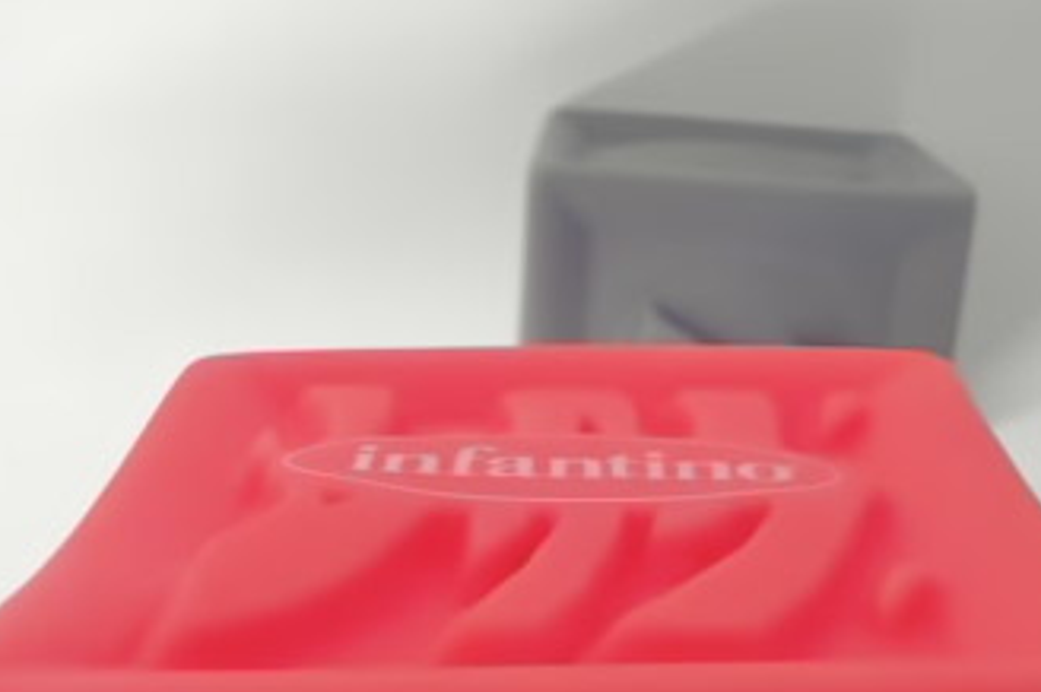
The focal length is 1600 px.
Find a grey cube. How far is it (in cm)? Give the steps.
Location: (683, 230)
Opposite edges: (530, 222), (968, 239)
Span in the image = √((968 - 530)² + (239 - 222)²) = 438 px
True span ≈ 5.2 cm
Distance = focal length · true span / span in the image = 1600 · 5.2 / 438 = 19.0 cm
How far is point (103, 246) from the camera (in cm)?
24.5
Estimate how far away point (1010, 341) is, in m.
0.248
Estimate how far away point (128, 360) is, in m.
0.251
